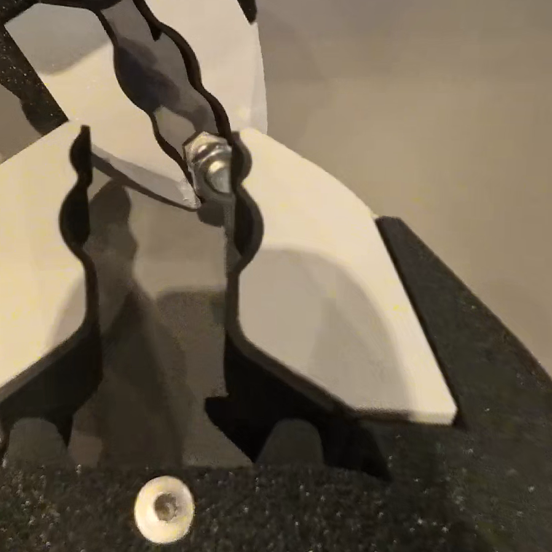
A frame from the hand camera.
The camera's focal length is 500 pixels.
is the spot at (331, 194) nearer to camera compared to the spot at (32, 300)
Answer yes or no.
No.
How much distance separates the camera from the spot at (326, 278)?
Approx. 3.3 inches.
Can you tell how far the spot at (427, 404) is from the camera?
Approx. 2.8 inches.
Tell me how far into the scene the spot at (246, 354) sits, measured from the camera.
Approx. 2.9 inches.
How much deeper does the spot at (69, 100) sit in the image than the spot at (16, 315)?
Approx. 2.9 inches.
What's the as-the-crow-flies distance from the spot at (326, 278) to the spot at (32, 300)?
Approx. 1.8 inches.
